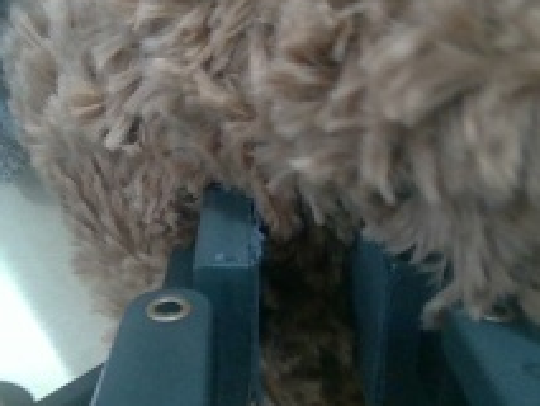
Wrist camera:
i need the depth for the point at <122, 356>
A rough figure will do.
It's roughly 6 centimetres from the lens.
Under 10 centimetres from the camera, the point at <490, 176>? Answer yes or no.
yes
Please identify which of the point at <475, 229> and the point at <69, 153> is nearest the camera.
It looks like the point at <475, 229> is nearer.
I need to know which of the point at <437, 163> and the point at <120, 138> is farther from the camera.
The point at <120, 138> is the more distant one.
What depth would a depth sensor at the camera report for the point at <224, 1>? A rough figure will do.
About 8 centimetres.
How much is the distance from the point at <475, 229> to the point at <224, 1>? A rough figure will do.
Around 5 centimetres, point to point.
